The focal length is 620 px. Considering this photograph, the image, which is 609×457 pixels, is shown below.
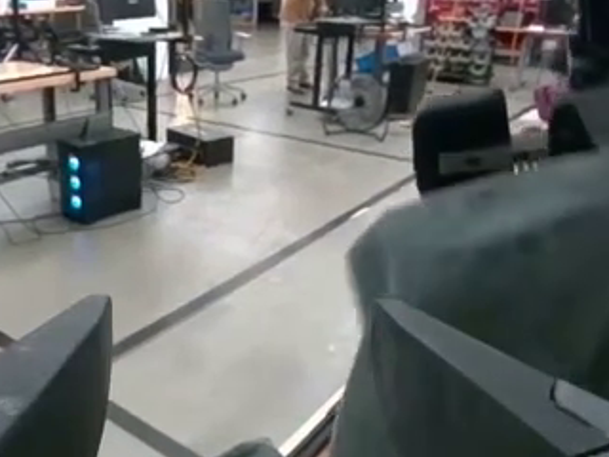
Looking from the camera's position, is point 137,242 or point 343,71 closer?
point 137,242

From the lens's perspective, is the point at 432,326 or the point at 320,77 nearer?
the point at 432,326

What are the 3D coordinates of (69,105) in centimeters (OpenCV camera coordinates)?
(-142.6, -74.9, 356.2)

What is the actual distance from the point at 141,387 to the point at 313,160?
116.04 inches

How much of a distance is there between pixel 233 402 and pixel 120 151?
1.834 m

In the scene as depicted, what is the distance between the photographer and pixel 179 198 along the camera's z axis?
3.907m

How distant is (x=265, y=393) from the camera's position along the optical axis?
2.246m

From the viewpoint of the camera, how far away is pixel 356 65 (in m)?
5.577

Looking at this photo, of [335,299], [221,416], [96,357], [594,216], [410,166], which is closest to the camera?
[96,357]

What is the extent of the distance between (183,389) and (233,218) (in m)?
1.645

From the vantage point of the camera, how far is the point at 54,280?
2802 mm

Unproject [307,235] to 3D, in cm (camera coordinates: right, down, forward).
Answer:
(0.0, 3.8, 356.1)

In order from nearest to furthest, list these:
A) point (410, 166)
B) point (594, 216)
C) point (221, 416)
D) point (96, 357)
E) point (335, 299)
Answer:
point (96, 357) < point (594, 216) < point (221, 416) < point (335, 299) < point (410, 166)

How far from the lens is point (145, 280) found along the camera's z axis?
2.888 metres

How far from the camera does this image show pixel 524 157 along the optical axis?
0.301 meters

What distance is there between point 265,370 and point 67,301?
0.980 m

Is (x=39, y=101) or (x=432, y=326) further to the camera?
(x=39, y=101)

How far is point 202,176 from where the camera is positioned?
14.349 ft

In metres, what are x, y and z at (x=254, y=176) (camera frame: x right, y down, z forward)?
(-0.378, -0.376, 4.456)

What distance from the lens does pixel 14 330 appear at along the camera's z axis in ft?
7.891

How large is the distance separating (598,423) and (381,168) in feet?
15.671

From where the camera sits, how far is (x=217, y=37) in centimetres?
484.9

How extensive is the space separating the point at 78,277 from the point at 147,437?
3.830 ft
